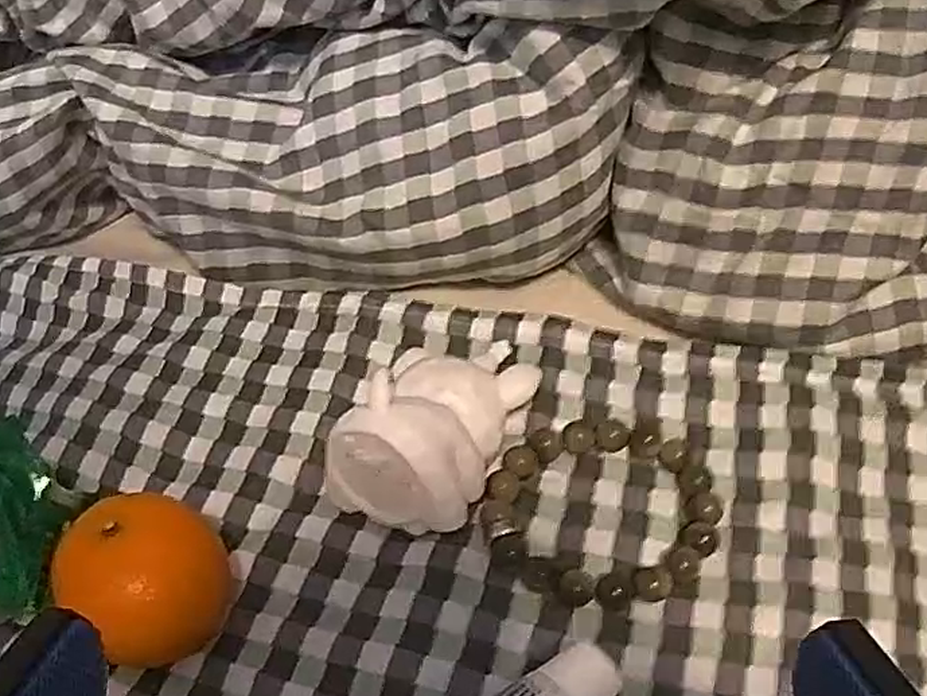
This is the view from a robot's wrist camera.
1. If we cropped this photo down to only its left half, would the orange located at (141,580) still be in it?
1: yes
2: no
1
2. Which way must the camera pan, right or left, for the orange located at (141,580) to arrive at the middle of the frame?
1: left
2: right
1
